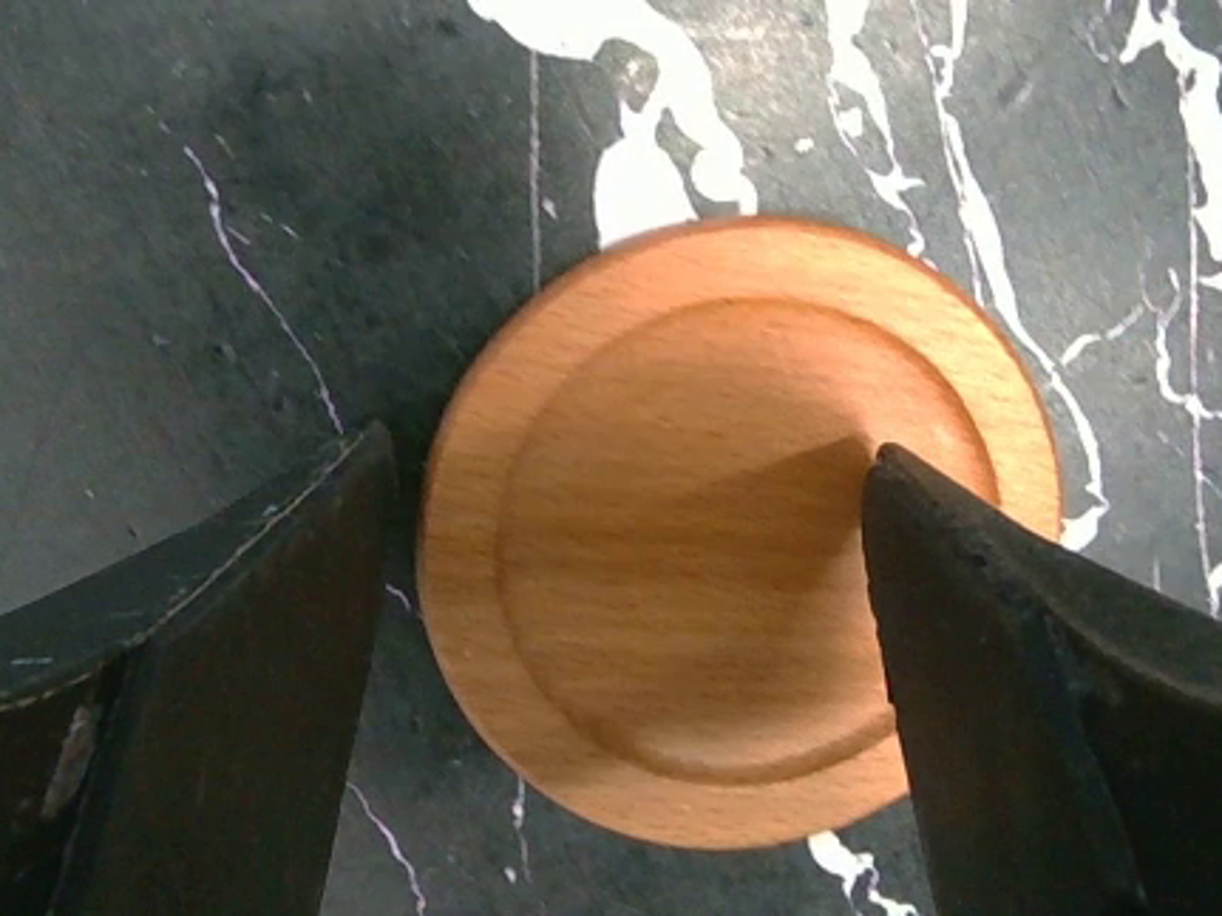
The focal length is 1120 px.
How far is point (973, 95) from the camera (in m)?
0.152
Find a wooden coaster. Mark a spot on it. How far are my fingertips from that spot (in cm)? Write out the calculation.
Where the fingertips would meet: at (623, 466), depth ≈ 14.9 cm
Wooden coaster: at (642, 571), depth ≈ 15.2 cm
Forward = object depth - fingertip depth = 15.2 - 14.9 = 0.3 cm
Right of the fingertips ≈ 0.2 cm
Down from the fingertips ≈ 1.5 cm
Straight-line distance = √(forward² + right² + down²) = √(0.3² + 0.2² + 1.5²) = 1.5 cm
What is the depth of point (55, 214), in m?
0.142
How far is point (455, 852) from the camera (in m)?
0.162
